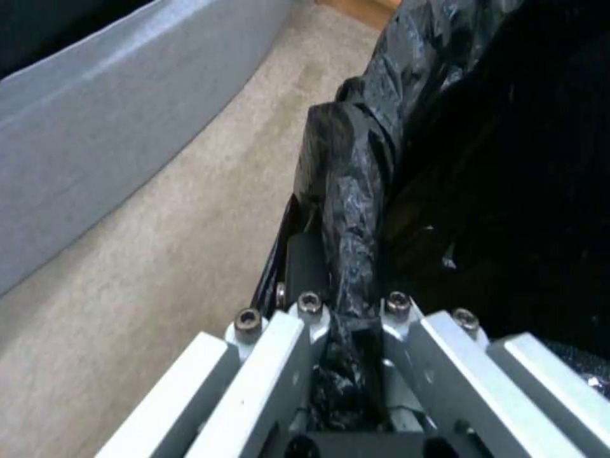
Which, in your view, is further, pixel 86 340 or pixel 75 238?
pixel 75 238

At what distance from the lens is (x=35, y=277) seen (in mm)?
436

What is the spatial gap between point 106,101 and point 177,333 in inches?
9.85

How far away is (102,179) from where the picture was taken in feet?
1.482

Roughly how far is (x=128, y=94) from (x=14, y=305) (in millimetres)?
265

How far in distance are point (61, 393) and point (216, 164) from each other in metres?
0.335

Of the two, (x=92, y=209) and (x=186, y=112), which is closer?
(x=92, y=209)

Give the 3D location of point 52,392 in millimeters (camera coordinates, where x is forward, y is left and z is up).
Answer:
(378, 311, -150)

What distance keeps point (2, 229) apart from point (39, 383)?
0.486 ft

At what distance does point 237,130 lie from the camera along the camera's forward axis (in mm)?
605

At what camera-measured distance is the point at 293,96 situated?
0.667 m

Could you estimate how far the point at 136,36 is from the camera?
41.1 cm

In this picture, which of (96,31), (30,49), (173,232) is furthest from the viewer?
(173,232)

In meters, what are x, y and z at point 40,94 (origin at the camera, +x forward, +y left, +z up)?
(0.348, 0.300, 0.115)

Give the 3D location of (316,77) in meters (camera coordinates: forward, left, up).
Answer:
(0.706, -0.029, 0.260)

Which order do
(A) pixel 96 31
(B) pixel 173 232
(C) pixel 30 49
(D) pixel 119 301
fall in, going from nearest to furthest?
(C) pixel 30 49 → (A) pixel 96 31 → (D) pixel 119 301 → (B) pixel 173 232

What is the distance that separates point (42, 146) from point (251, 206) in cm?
28.1

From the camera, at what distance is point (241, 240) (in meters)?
0.501

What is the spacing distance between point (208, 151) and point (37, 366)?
1.126ft

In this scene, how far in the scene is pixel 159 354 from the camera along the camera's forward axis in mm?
412

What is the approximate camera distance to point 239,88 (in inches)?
25.09

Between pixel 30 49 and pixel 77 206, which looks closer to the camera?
pixel 30 49

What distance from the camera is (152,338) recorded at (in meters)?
0.420
